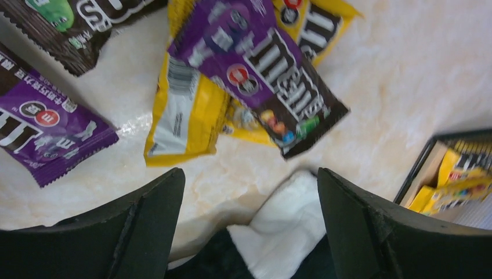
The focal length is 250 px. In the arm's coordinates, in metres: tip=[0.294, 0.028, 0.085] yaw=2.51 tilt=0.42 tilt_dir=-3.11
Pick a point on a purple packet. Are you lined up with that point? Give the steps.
Purple packet: at (53, 133)
Going straight down, the gripper lands at: (226, 125)
Offset right in the picture: about -0.111 m
Offset up in the picture: about 0.016 m, after correcting for the viewing angle (in raw pixels, the point is below the landing spot)
Picture right, in the arm's axes = (cos(yaw), sin(yaw)) = (cos(2.51), sin(2.51)) = (-0.807, 0.590)
Picture up, in the arm's axes = (-sin(yaw), cos(yaw)) = (-0.590, -0.807)
Move = offset right * picture right + offset up * picture up = -0.111 * (-0.807, 0.590) + 0.016 * (-0.590, -0.807) = (0.080, -0.078) m
Target = tip + move = (0.294, 0.028) + (0.080, -0.078) = (0.374, -0.050) m
Length of the move = sqrt(0.080^2 + (-0.078)^2) = 0.112 m
Lined up (within 0.02 m)? 0.112 >= 0.02, so no
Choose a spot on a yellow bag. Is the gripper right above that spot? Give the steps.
Yellow bag: at (192, 101)
Going straight down, the gripper lands at: (226, 125)
Offset right in the picture: about -0.024 m
Offset up in the picture: about 0.032 m
Picture right, in the arm's axes = (cos(yaw), sin(yaw)) = (cos(2.51), sin(2.51)) = (-0.807, 0.590)
Picture up, in the arm's axes = (-sin(yaw), cos(yaw)) = (-0.590, -0.807)
Move = offset right * picture right + offset up * picture up = -0.024 * (-0.807, 0.590) + 0.032 * (-0.590, -0.807) = (0.000, -0.040) m
Target = tip + move = (0.294, 0.028) + (0.000, -0.040) = (0.294, -0.012) m
Length of the move = sqrt(0.000^2 + (-0.040)^2) = 0.040 m
Lined up (within 0.02 m)? 0.040 >= 0.02, so no
